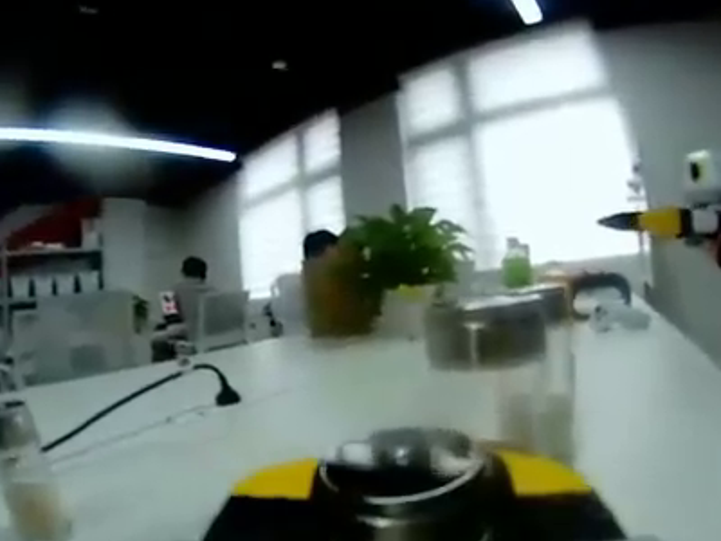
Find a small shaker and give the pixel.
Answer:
[15,471]

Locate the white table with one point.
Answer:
[675, 480]

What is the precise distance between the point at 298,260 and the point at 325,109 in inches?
60.70

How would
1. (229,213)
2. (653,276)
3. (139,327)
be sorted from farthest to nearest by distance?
(229,213)
(139,327)
(653,276)

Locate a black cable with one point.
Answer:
(127, 403)

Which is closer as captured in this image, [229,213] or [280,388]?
[280,388]

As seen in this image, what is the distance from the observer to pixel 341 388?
0.51m

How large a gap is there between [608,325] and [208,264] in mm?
4993

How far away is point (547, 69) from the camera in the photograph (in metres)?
2.20

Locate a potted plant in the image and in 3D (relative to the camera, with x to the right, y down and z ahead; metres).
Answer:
[393,253], at (0.088, -0.046, 0.996)

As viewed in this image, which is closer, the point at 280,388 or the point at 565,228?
the point at 280,388

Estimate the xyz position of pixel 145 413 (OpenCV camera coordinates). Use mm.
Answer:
(-308, 190, 437)

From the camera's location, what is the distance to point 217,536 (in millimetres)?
67

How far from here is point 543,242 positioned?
7.523ft

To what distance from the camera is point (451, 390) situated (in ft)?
0.48

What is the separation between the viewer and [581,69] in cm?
204.0

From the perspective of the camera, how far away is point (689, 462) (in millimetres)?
141

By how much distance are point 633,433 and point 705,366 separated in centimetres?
20.3

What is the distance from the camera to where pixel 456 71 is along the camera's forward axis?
8.677ft

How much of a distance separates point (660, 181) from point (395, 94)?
7.274ft

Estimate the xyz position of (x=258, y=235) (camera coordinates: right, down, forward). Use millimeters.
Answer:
(-1164, -405, 4175)
